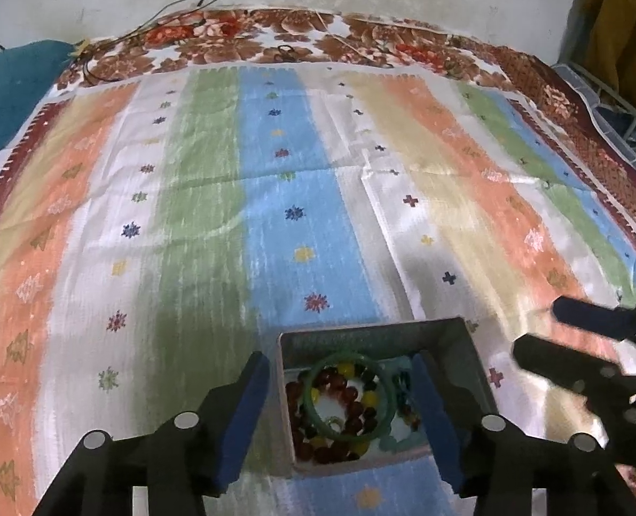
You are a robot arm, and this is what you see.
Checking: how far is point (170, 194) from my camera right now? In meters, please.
0.366
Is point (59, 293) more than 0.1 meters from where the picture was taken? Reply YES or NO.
YES
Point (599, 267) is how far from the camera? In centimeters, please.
38.0
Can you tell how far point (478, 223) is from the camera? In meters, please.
0.392
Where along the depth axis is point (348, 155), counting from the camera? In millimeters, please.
439
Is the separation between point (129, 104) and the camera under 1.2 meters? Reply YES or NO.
YES
